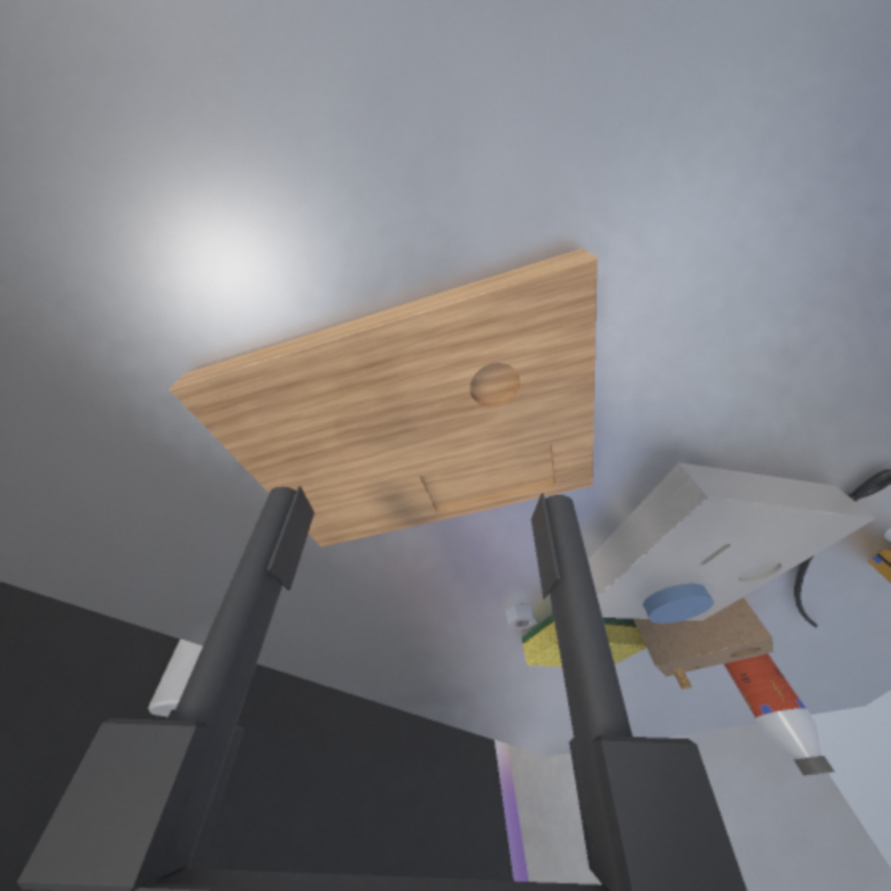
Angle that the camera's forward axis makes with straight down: 42°
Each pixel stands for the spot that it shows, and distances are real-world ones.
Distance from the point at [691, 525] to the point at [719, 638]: 21cm
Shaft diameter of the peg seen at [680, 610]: 5cm
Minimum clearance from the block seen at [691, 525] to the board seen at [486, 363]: 6cm
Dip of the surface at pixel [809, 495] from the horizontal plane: 90°
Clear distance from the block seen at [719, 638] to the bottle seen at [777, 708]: 13cm
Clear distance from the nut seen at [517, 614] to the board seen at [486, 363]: 18cm
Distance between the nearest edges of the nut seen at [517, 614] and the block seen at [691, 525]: 4cm
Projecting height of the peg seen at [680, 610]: 1cm
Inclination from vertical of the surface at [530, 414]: 90°
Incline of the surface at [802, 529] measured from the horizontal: 0°
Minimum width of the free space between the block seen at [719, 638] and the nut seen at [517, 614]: 12cm
